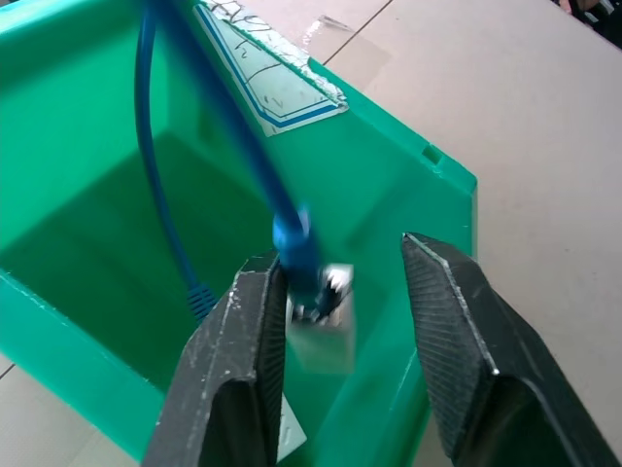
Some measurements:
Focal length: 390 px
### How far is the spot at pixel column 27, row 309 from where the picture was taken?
9.3 cm

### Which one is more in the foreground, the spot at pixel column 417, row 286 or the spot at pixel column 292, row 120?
The spot at pixel column 417, row 286

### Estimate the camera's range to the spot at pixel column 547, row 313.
22.5 cm

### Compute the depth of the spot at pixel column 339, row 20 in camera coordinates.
30.7 cm

